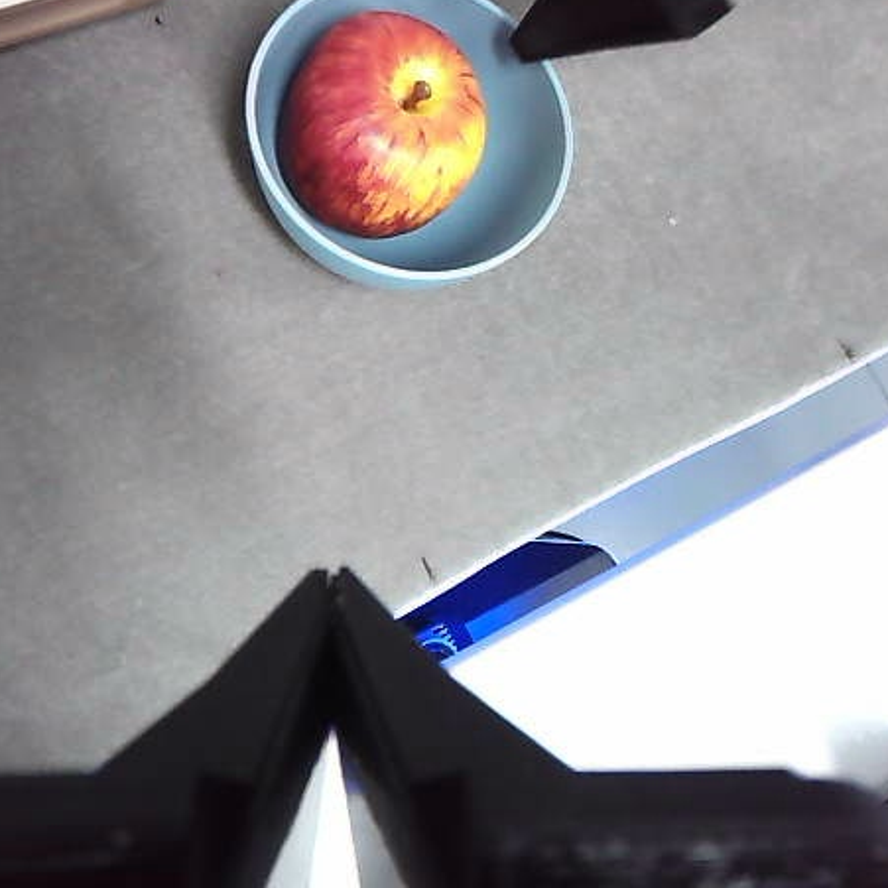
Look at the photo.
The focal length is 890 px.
1. Which horizontal direction in the frame leads the apple seen at (x=384, y=125) to the bowl seen at (x=522, y=168)?
right
2. Can you tell me whether moving the gripper 30 cm forward would leave its fingertips short of the apple seen at (x=384, y=125)? True or false?
False
